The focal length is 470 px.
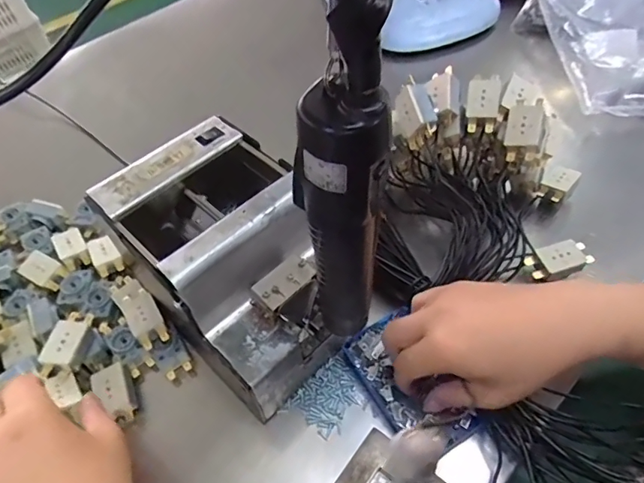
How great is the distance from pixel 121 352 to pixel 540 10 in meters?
0.742

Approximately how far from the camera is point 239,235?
1.032 ft

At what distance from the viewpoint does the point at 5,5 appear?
6.231 feet

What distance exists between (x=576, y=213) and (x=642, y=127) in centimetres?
14.8

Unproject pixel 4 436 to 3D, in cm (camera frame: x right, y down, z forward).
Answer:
(-17.7, 10.9, 26.2)

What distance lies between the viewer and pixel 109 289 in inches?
17.41

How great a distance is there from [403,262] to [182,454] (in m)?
0.242

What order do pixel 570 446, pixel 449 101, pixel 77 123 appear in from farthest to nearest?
1. pixel 77 123
2. pixel 449 101
3. pixel 570 446

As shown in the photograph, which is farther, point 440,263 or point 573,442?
point 440,263

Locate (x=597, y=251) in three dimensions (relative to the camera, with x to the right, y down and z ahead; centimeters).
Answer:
(42.4, 1.6, 71.7)

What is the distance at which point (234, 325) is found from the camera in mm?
343

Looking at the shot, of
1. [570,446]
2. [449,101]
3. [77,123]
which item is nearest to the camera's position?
[570,446]

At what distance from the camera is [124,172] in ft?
1.165

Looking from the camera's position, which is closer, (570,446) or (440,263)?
(570,446)

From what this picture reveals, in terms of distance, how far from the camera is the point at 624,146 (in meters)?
0.606

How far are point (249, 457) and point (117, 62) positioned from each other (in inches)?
23.55

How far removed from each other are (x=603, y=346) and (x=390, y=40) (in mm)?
560

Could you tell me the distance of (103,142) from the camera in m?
0.603

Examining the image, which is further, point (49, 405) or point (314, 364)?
point (314, 364)

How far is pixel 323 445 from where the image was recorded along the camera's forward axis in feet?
1.199

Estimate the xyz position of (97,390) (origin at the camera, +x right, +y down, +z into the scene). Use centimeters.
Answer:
(-18.2, 12.1, 38.0)

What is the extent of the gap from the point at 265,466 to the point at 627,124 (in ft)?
1.896

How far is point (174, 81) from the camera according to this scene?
0.629m
